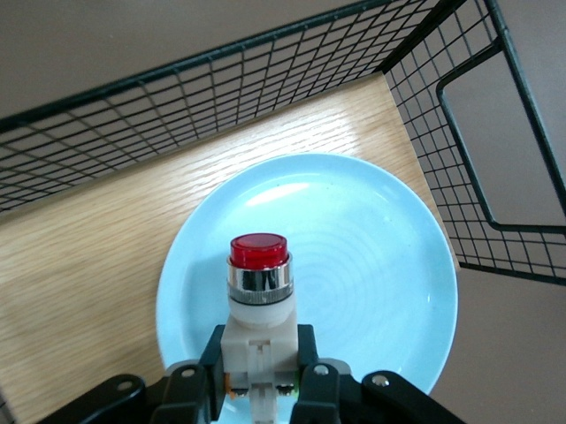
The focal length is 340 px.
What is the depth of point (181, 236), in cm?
22.3
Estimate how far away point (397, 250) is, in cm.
24.9
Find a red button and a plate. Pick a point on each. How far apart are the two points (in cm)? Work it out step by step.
Red button: at (258, 251), depth ≈ 13.3 cm
Plate: at (374, 265), depth ≈ 24.9 cm
Offset across the image ≈ 7.8 cm
Depth offset = 24.9 − 13.3 = 11.6 cm
Distance = √(offset across the image² + depth offset²) = √(7.8² + 11.6²) = 14.0 cm
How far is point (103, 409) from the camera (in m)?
0.098
